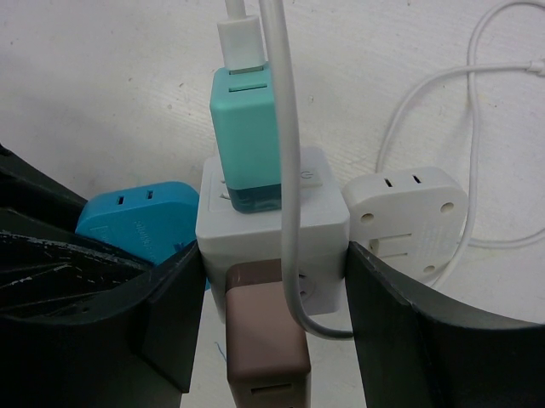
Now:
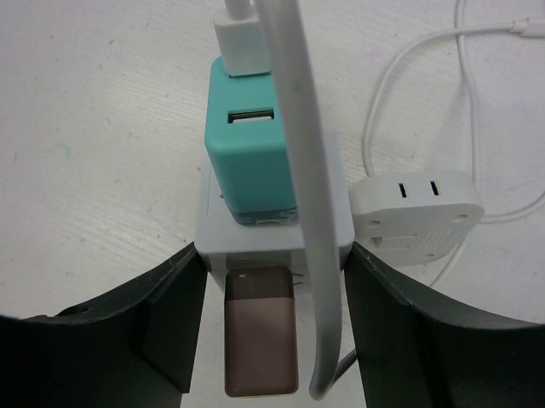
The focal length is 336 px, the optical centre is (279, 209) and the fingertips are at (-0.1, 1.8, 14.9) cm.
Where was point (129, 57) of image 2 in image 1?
[195, 99]
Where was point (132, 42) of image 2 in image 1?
[199, 85]
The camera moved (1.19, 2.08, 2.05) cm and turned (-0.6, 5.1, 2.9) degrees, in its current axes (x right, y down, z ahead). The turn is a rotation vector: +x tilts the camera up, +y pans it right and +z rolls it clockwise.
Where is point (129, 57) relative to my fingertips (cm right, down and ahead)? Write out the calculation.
Same point in image 1: (195, 99)
Lens distortion: small
Without the rotation = (195, 99) rotated by (0.6, -5.1, -2.9) degrees = (156, 97)
Disparity in y = 97 - 57 = 40 px
Pixels from centre = 97 - 209 = -112 px
Depth = (focal length · move down - pixels from centre · move ahead) / disparity = (336 · 2.08 - (-112) · 2.05) / 40 = (698.88 - (-229.6)) / 40 = 928.48 / 40 = 23.2 cm
Right of the camera ≈ -10.5 cm
Down from the camera ≈ -10.6 cm
Offset = (right, down, depth) - fingertips = (-10.5, -10.6, 23.2) - (-0.1, 1.8, 14.9) = (-10.4, -12.4, 8.3) cm
Between the fingers? no
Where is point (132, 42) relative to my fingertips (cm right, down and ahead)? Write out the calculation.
Same point in image 1: (199, 85)
Lens distortion: small
Without the rotation = (199, 85) rotated by (0.6, -5.1, -2.9) degrees = (160, 83)
Disparity in y = 83 - 42 = 41 px
Pixels from centre = 83 - 209 = -126 px
Depth = (focal length · move down - pixels from centre · move ahead) / disparity = (336 · 2.08 - (-126) · 2.05) / 41 = (698.88 - (-258.3)) / 41 = 957.18 / 41 = 23.3 cm
Right of the camera ≈ -10.3 cm
Down from the camera ≈ -11.8 cm
Offset = (right, down, depth) - fingertips = (-10.3, -11.8, 23.3) - (-0.1, 1.8, 14.9) = (-10.2, -13.6, 8.4) cm
Between the fingers? no
